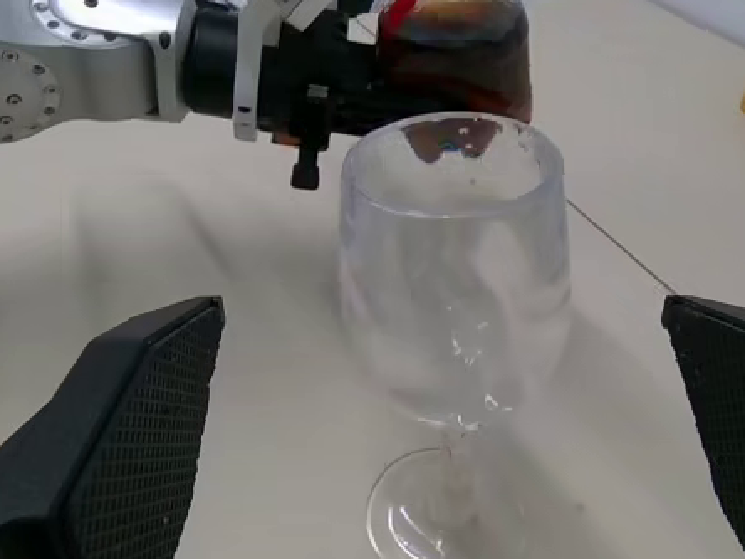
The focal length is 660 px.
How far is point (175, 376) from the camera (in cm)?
8.2
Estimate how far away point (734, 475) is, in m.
0.09
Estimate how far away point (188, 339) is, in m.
0.09
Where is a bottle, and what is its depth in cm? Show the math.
Pixel: (453, 36)
Edge pixels: (388, 5), (520, 5)
Span in pixels = 520 - 388 = 132 px
Real span ~ 5.6 cm
Depth = focal length * real span / span in pixels = 660 * 5.6 / 132 = 28.0 cm
